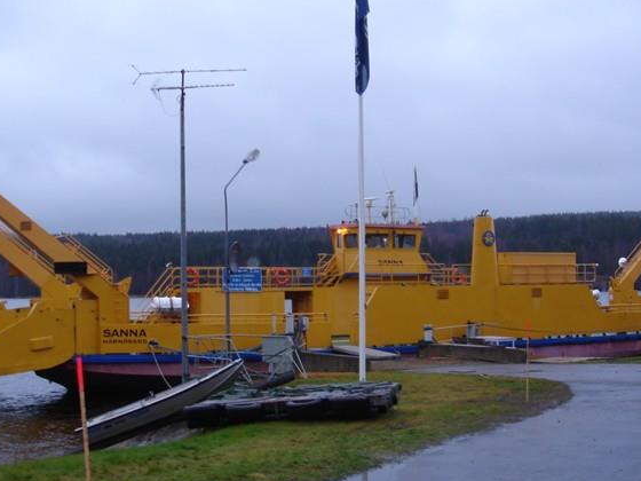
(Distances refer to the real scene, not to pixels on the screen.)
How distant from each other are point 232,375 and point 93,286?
8.23 meters

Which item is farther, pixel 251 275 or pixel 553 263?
pixel 553 263

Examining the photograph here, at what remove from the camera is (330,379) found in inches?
853

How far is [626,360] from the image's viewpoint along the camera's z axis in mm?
29057

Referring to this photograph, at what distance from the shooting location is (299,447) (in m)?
11.8

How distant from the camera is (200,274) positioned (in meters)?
30.9

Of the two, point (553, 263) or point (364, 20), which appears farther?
point (553, 263)

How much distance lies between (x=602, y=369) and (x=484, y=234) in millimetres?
10936

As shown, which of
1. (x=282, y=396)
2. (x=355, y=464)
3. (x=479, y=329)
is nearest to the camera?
(x=355, y=464)

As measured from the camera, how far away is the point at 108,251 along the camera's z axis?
69886 mm

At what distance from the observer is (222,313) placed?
2906cm

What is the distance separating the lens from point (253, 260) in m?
25.1

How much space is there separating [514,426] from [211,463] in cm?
502

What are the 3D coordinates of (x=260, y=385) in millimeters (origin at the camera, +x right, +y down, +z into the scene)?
(-1282, 3089, 19444)

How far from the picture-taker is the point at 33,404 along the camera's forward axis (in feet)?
94.0

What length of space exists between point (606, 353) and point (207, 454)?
27105 mm

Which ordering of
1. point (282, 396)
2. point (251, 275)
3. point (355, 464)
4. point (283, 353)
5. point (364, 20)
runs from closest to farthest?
point (355, 464) → point (282, 396) → point (364, 20) → point (283, 353) → point (251, 275)

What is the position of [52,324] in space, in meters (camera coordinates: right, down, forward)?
(-7.53, 2.36, 25.26)

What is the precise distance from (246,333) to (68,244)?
240 inches

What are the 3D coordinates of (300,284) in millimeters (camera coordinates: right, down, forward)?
(-696, 1524, 31611)

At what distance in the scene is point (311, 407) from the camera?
1400 centimetres

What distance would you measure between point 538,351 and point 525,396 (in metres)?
16.5

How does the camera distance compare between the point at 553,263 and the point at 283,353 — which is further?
the point at 553,263
